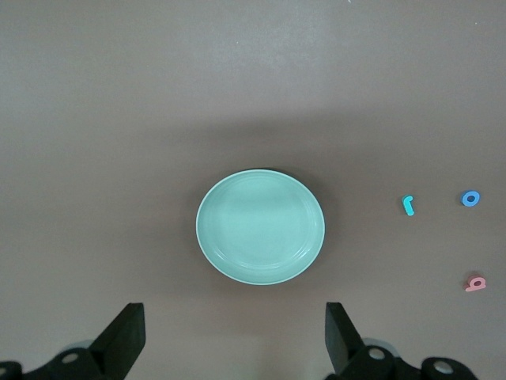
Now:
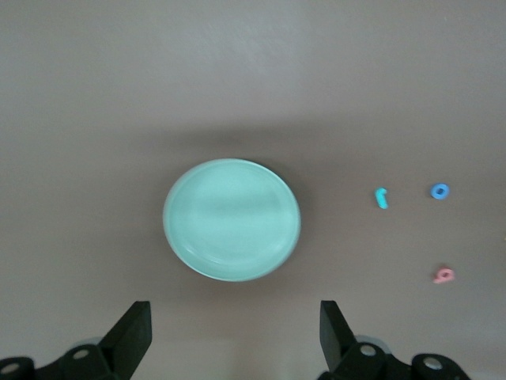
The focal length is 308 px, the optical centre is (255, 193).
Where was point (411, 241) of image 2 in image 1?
[440, 248]
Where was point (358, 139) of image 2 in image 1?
[384, 147]
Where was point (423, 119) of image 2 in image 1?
[452, 125]
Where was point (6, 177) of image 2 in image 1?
[55, 186]
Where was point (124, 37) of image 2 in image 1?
[157, 56]
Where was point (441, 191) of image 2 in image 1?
[472, 198]
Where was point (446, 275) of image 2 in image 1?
[478, 283]
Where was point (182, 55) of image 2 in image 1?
[210, 70]
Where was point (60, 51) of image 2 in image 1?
[101, 71]
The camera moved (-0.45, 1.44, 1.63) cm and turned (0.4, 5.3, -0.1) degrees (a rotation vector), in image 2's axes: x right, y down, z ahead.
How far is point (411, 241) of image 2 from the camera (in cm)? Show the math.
In image 1: (440, 248)
Lens distortion: small
Without the rotation = (440, 248) rotated by (-0.4, -5.3, 0.1) degrees = (403, 248)
Shift in x = 403 - 411 = -8 px, too small to triangulate
Depth by eye ≈ 50.3 cm
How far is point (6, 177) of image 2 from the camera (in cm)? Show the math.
In image 1: (55, 186)
Lens distortion: small
Without the rotation = (55, 186) rotated by (-0.4, -5.3, 0.1) degrees = (12, 187)
Shift in y = 187 - 177 = 10 px
Pixels from centre = 187 - 193 = -6 px
Depth = (focal length · move down - pixels from centre · move ahead) / shift = (308 · 1.44 - (-6) · 1.63) / 10 = (443.52 - (-9.78)) / 10 = 453.3 / 10 = 45.3 cm
